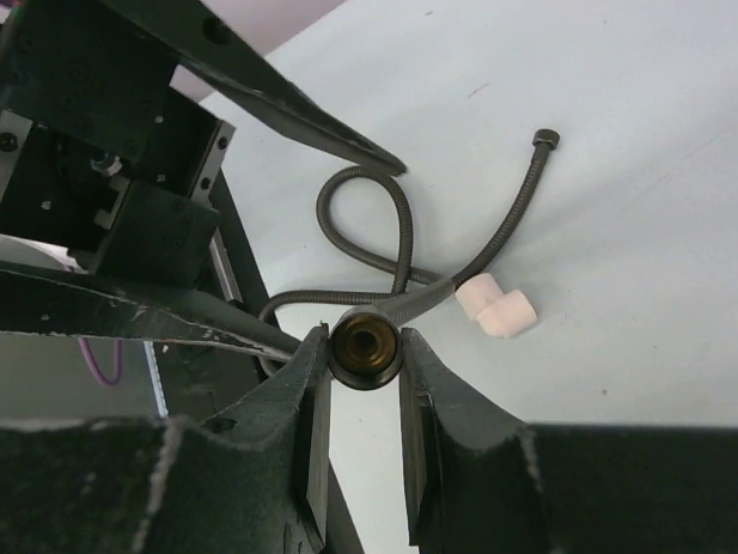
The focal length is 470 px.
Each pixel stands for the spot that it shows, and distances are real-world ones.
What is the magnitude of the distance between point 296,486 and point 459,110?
50.4 centimetres

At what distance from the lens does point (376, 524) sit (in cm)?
40.9

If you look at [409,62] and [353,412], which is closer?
[353,412]

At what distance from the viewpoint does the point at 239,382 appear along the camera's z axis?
0.496 metres

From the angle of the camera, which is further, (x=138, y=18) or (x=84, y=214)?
(x=84, y=214)

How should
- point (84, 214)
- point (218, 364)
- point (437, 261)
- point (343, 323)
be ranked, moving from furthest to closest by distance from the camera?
point (218, 364) → point (437, 261) → point (84, 214) → point (343, 323)

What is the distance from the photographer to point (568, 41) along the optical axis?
1.635 ft

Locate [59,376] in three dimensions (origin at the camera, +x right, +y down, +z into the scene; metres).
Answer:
(-0.394, 0.126, 0.588)

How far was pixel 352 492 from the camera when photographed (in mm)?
425

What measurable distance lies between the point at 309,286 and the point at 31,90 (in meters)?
0.384

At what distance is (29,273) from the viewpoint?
0.475 feet

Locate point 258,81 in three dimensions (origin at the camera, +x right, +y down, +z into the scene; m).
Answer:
(-0.036, -0.064, 0.154)

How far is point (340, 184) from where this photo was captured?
53.6cm

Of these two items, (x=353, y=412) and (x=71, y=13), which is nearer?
(x=71, y=13)

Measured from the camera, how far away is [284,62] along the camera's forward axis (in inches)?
25.03

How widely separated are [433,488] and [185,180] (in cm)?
15.7

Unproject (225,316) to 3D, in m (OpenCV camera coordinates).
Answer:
(-0.056, 0.016, 0.183)

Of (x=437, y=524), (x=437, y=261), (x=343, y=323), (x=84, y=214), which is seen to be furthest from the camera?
(x=437, y=261)

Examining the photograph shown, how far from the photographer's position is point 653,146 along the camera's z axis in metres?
0.432

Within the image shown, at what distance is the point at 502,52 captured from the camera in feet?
1.714

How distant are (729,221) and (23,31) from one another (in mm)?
478

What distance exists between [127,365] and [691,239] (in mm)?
605

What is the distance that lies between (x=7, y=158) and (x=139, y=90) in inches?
1.70
